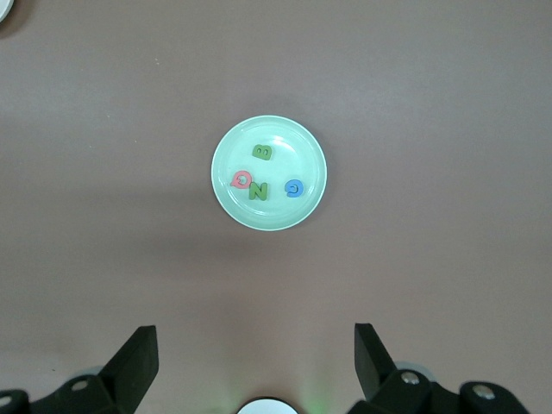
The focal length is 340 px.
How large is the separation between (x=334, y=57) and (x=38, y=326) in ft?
2.561

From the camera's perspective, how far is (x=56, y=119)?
0.595 metres

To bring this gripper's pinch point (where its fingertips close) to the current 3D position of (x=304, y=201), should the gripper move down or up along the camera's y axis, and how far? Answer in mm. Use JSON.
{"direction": "up", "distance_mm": 72}

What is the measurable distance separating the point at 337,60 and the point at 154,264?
49.7cm

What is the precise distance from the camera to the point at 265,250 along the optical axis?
625 mm

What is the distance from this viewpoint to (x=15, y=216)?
637mm

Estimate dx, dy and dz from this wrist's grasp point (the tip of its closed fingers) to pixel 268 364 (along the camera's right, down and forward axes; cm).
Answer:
(-0.8, 25.7, 51.0)

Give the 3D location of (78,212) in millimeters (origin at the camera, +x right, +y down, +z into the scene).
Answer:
(-378, 8, 629)

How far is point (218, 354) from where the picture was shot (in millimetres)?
675

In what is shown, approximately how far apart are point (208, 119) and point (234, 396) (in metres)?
0.561

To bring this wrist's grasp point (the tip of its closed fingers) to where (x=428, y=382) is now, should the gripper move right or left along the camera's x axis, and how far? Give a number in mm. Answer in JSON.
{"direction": "right", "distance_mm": 57}

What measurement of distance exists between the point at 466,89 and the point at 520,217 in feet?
0.818

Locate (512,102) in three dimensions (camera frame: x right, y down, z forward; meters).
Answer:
(0.393, -0.178, 0.552)

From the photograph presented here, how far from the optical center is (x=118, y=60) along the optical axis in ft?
1.870

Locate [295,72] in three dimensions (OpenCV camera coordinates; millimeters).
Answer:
(29, -230, 560)

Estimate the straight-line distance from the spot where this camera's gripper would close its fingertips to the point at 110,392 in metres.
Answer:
0.070

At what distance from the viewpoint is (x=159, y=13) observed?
21.72 inches

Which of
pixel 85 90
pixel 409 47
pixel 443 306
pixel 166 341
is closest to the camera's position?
pixel 409 47

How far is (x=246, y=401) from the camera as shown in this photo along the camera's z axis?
691 millimetres

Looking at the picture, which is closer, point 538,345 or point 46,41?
point 46,41

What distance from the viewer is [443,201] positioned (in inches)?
23.27

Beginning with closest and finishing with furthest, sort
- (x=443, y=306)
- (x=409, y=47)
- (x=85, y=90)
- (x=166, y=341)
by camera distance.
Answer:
1. (x=409, y=47)
2. (x=85, y=90)
3. (x=443, y=306)
4. (x=166, y=341)

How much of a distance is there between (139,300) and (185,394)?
0.748ft

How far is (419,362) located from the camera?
65.8 cm

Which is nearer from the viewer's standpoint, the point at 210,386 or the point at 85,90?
the point at 85,90

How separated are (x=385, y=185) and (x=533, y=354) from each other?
449 mm

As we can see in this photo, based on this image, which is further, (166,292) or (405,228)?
(166,292)
